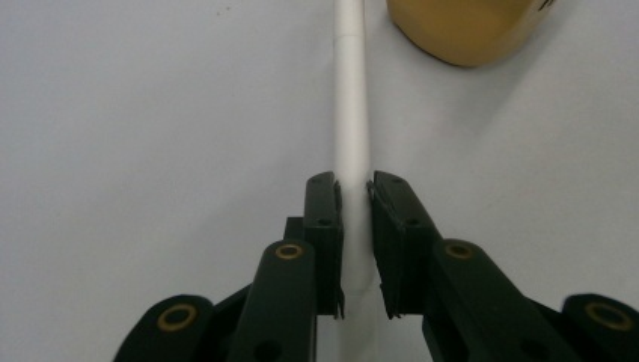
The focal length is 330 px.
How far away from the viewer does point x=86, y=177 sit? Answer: Around 13.9 cm
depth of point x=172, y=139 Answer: Around 14.5 cm
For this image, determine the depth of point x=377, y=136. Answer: Around 14.6 cm
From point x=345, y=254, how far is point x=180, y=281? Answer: Around 7.2 cm
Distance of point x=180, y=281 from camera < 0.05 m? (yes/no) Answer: No
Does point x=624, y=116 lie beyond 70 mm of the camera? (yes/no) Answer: Yes
